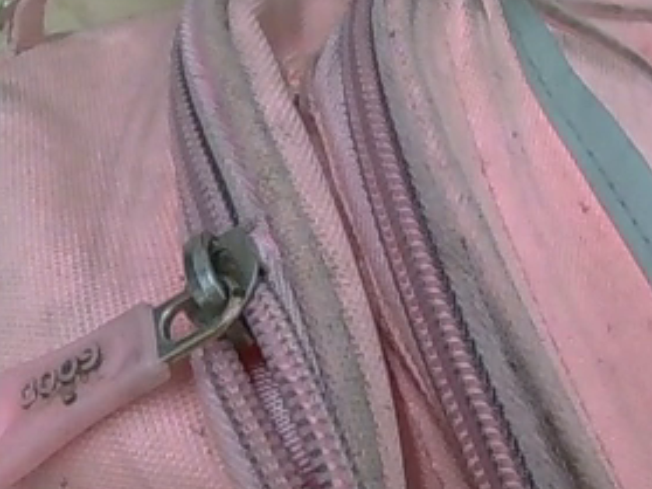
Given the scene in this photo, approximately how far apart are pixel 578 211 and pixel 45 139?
7.2cm

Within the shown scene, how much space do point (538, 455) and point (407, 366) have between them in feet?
0.057

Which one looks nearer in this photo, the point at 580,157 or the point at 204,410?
the point at 204,410

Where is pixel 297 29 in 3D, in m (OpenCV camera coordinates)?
(-0.004, -0.030, 0.132)

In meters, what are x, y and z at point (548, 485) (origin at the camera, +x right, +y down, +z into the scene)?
(0.024, 0.026, 0.098)

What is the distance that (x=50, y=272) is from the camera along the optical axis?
109mm

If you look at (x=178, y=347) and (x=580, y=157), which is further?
(x=580, y=157)

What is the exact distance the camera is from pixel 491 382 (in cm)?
10.1

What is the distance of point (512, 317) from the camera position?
0.343 ft

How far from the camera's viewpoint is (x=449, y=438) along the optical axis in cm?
10.1

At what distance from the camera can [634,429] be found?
110 millimetres

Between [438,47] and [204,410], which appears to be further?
[438,47]

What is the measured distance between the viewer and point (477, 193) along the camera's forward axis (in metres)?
0.114

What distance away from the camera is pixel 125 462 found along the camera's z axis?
0.096m

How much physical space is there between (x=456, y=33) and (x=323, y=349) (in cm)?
5.9

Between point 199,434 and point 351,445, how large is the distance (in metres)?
0.017

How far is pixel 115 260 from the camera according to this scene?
0.108 m

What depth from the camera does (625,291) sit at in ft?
0.395

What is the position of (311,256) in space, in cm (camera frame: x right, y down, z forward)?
(-0.1, 0.1, 9.7)
